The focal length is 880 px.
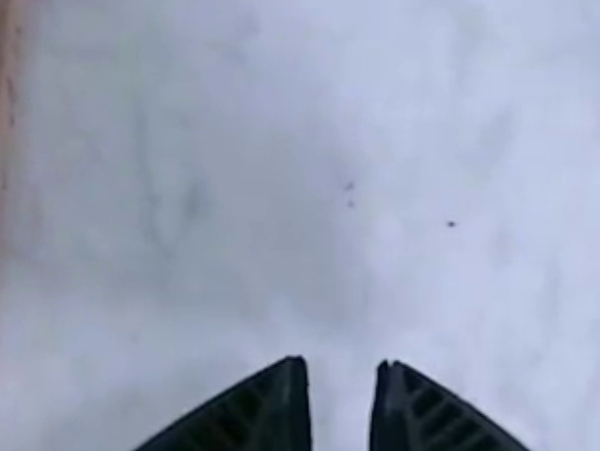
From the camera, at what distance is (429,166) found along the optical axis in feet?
0.43

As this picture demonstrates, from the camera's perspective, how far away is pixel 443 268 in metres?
0.13

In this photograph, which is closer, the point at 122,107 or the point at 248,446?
the point at 248,446

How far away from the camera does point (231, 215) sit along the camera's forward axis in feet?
0.44

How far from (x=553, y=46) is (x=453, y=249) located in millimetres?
33

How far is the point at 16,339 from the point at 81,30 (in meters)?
0.05

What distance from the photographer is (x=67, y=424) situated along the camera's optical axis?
0.472ft

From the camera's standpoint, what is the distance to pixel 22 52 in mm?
131

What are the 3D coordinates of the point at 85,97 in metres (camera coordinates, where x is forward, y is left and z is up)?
(0.132, 0.031, 0.019)

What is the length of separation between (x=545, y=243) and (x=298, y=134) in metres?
0.04

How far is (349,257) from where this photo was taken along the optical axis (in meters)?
0.14

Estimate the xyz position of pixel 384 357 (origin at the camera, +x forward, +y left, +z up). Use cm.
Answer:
(13.8, -1.3, -2.1)

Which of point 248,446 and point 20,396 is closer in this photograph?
point 248,446

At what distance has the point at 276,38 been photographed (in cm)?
12.8

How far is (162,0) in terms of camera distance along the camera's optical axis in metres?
0.13

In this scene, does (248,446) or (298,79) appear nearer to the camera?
(248,446)

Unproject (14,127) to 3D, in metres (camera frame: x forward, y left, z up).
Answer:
(0.134, 0.042, 0.014)

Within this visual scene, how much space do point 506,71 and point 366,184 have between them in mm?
26

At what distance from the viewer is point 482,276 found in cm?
13.4

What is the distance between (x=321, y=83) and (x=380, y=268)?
0.096 feet
